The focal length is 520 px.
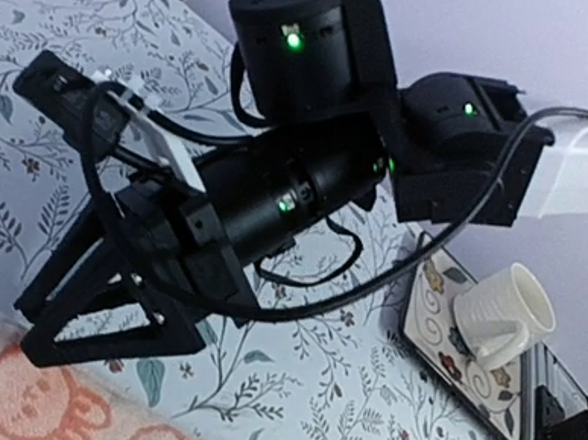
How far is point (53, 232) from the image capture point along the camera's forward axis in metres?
0.31

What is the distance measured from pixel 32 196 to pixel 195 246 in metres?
0.17

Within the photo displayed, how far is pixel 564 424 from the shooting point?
543mm

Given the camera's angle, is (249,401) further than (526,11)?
No

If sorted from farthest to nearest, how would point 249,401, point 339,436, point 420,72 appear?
point 420,72
point 339,436
point 249,401

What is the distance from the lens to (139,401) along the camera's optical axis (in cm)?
27.7

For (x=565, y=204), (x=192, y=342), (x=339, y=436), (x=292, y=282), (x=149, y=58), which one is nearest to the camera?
(x=192, y=342)

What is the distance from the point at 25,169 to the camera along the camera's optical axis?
32.1cm

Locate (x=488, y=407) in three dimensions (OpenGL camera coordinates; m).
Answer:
(0.213, -0.198, -0.508)

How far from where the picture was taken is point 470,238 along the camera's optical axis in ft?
2.37

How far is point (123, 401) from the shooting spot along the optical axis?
250 mm

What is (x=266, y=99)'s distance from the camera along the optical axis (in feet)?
0.79

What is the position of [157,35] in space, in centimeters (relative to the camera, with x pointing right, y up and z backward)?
(-15.1, 21.1, -54.7)

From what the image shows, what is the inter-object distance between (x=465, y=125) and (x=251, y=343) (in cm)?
21.5

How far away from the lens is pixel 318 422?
357mm

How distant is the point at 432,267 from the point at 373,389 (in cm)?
22.7

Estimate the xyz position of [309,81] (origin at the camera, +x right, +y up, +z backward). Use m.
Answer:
(0.007, 0.062, -0.226)

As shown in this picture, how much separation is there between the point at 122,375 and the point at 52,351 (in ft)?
0.29

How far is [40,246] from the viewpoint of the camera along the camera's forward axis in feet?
0.97

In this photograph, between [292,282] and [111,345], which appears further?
[292,282]

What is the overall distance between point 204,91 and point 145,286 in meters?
0.37

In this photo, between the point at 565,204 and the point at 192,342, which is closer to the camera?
the point at 192,342

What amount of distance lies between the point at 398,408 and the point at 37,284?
0.32 m
